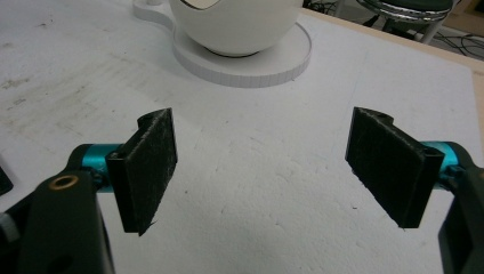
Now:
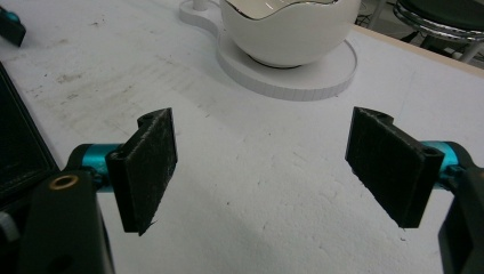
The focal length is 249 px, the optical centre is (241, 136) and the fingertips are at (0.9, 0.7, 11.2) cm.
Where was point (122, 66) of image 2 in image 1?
[74, 67]
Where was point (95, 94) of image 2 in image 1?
[45, 97]
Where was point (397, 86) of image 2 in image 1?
[351, 66]
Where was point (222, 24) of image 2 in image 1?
[173, 17]
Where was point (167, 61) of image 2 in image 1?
[121, 58]
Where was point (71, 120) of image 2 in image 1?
[19, 126]
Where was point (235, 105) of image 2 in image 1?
[192, 97]
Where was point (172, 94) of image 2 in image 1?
[128, 91]
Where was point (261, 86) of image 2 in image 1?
[218, 76]
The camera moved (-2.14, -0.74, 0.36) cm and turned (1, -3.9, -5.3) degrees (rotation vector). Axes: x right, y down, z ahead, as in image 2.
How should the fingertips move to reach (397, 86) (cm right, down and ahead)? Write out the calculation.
In image 1: (351, 66)
Lens distortion: small
Without the rotation = (351, 66) rotated by (-1, 3.9, 5.3) degrees = (377, 80)
Shift in x = 377 - 397 = -20 px
Pixels from centre = 377 - 241 = 136 px
Depth = (focal length * move right - pixels from centre * move ahead) / shift = (249 * (-2.14) - 136 * 0.36) / (-20) = (-532.86 - 48.96) / (-20) = -581.82 / (-20) = 29.1 cm
Right of the camera: about 18.4 cm
Down from the camera: about -6.0 cm
From the fingertips = (right, down, depth) - fingertips = (18.4, -6.0, 29.1) - (0.9, 0.7, 11.2) = (17.5, -6.7, 17.9) cm
Between the fingers? no
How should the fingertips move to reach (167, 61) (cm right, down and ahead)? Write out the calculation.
In image 1: (121, 58)
Lens distortion: small
Without the rotation = (121, 58) rotated by (-1, 3.9, 5.3) degrees = (149, 55)
Shift in x = 149 - 167 = -18 px
Pixels from centre = 149 - 241 = -92 px
Depth = (focal length * move right - pixels from centre * move ahead) / shift = (249 * (-2.14) - (-92) * 0.36) / (-18) = (-532.86 - (-33.12)) / (-18) = -499.74 / (-18) = 27.8 cm
Right of the camera: about -8.4 cm
Down from the camera: about -8.5 cm
From the fingertips = (right, down, depth) - fingertips = (-8.4, -8.5, 27.8) - (0.9, 0.7, 11.2) = (-9.3, -9.2, 16.6) cm
Between the fingers? no
